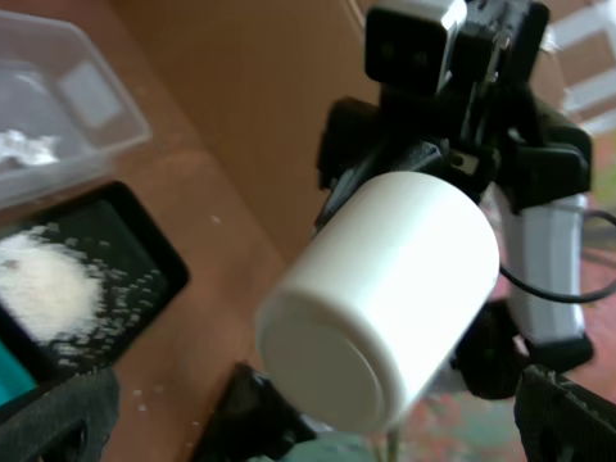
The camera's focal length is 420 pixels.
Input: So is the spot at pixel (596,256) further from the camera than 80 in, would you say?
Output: no
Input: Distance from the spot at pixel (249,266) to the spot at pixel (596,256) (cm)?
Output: 84.7 cm
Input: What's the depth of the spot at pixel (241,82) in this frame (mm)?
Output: 940 mm
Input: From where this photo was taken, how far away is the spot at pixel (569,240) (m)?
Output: 0.346 m
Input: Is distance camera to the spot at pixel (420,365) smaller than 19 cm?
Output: yes
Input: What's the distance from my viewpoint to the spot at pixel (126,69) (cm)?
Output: 86.1 cm
